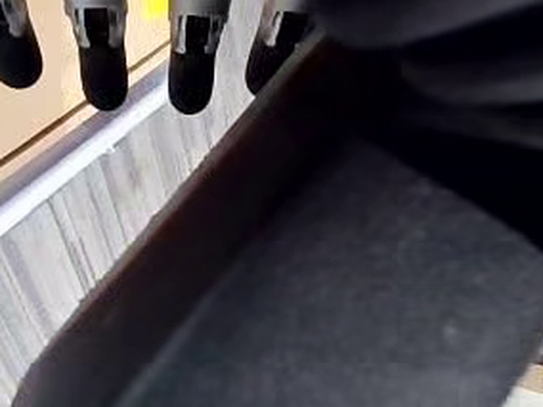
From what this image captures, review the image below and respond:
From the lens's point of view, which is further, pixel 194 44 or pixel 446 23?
pixel 194 44

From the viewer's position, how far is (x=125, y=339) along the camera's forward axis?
0.312 ft

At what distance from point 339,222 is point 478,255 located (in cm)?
2.5

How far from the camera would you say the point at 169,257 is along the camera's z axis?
10.1 centimetres

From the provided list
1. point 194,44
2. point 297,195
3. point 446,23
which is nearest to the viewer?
point 446,23

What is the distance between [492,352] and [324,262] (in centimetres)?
3.5

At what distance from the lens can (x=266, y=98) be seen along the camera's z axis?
4.56 inches

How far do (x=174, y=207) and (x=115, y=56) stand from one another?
2.57 inches

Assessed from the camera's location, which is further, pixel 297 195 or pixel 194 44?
pixel 194 44

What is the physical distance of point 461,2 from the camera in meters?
0.073

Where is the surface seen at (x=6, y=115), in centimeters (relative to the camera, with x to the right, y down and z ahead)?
(-15.1, -5.1, 32.3)

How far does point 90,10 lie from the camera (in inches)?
5.03

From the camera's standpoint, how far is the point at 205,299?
3.73 inches

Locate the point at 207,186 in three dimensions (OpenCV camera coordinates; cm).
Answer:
(-1.1, -0.3, 10.3)

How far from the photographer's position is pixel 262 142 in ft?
0.353

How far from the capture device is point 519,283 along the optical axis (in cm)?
11.2

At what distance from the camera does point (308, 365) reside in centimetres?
10.3

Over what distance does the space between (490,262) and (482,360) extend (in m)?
0.018

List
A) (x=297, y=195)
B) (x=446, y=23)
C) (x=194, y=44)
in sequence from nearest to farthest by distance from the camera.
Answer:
(x=446, y=23), (x=297, y=195), (x=194, y=44)

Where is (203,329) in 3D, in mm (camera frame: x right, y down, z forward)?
(-11, 20, 93)

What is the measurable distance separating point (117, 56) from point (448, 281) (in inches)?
3.97

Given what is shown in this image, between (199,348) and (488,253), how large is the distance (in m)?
0.052
